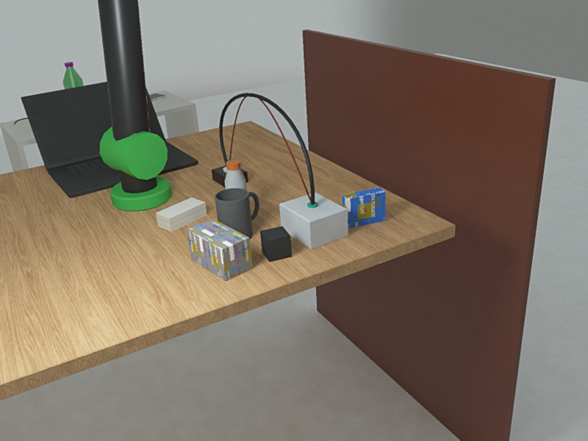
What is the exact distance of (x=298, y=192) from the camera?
4.800 feet

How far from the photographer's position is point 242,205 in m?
1.21

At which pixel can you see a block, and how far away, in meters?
[181,214], 1.316 meters

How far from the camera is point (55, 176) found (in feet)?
5.34

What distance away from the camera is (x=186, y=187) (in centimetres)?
153.7

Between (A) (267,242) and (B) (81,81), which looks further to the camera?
(B) (81,81)

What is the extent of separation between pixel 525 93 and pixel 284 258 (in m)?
0.63

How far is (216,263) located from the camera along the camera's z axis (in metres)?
1.11

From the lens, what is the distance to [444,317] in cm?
175.4

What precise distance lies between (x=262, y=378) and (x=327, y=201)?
1.11 m

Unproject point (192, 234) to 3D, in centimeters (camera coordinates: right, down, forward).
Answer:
(-19.4, 2.6, 114.8)

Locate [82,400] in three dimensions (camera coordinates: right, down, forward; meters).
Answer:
(-0.741, 0.633, 2.112)

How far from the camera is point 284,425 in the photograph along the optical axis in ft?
6.39

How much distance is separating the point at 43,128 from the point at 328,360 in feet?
4.12

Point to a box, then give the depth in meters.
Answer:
(220, 249), 1.082 meters

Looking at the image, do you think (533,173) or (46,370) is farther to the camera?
(533,173)

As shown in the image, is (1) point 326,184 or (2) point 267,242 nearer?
(2) point 267,242

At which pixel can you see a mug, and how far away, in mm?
[237, 209], 1208 mm

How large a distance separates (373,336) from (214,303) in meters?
1.22

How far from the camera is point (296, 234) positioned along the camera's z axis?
1.23 meters
